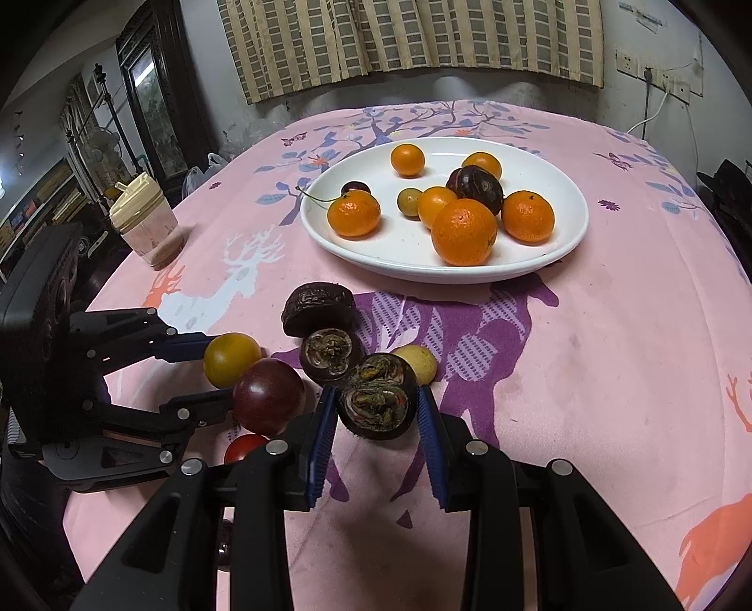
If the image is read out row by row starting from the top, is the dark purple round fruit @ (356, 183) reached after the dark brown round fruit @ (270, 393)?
No
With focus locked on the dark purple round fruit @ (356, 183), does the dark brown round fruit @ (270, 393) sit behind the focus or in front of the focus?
In front of the focus
